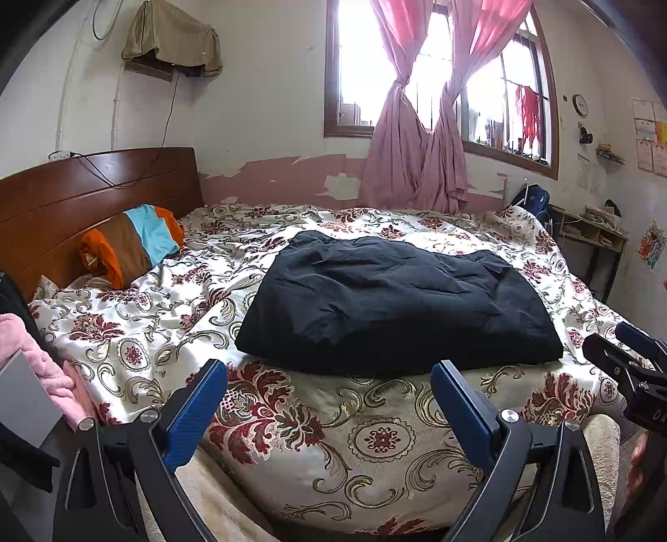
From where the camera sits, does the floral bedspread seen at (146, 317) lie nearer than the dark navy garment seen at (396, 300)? Nope
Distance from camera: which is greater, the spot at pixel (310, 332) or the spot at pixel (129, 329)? spot at pixel (129, 329)
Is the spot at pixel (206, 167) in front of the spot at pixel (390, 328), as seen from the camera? Nope
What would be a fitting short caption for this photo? Robot grippers facing a bed in a bedroom
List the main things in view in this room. Bed, dark folded cloth, pillow, curtains, window, wall clock, side table
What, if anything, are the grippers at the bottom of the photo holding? The grippers are open and are not holding anything.
